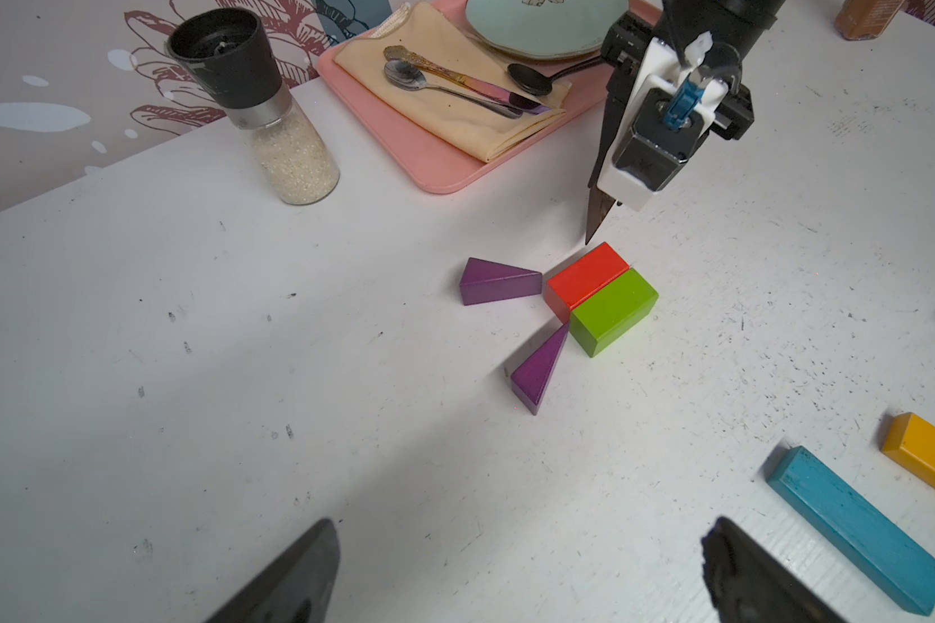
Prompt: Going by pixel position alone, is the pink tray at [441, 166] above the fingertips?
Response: yes

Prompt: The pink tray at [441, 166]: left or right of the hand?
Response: left

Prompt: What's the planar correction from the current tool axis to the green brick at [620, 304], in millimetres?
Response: 74 millimetres to the right, 28 millimetres down

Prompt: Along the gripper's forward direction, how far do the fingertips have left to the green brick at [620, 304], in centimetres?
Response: 19 centimetres

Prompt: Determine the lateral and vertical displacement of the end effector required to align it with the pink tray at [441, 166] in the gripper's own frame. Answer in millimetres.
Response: 77 millimetres to the left, 45 millimetres up

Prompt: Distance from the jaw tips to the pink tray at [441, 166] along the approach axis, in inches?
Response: 13 inches

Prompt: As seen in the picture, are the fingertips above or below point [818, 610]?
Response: above

